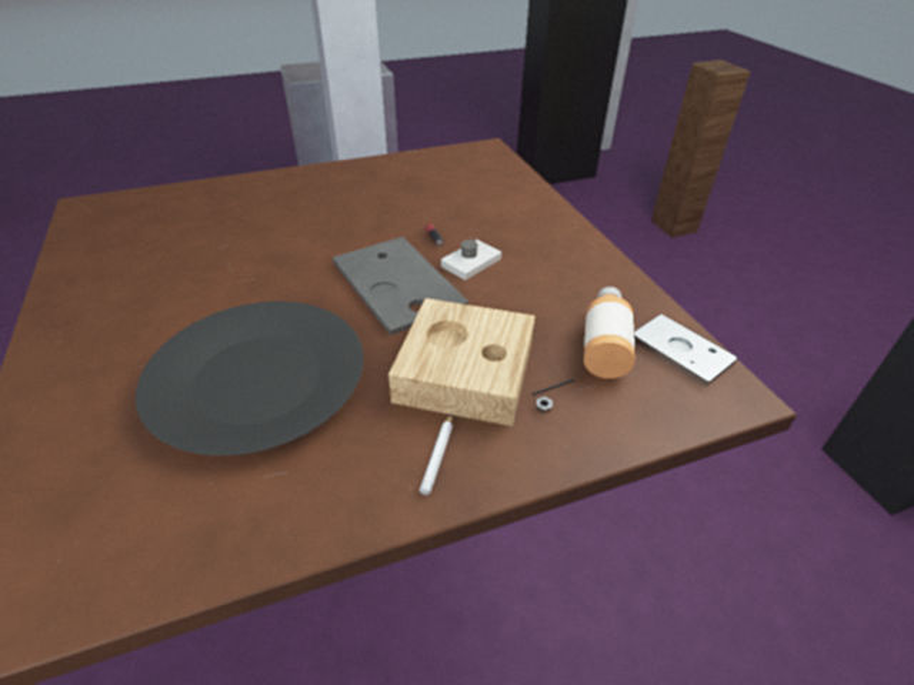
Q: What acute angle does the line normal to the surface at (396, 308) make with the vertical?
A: 0°.
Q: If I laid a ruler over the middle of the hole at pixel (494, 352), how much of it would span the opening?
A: 0.029 m.
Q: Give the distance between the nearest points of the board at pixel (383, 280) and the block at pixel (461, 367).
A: 0.006 m.
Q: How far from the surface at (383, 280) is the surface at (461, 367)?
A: 0.241 m.
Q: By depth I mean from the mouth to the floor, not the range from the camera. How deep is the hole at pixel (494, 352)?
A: 0.018 m.
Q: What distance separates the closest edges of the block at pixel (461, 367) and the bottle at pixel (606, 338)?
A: 0.063 m.
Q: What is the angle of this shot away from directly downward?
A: 48°.
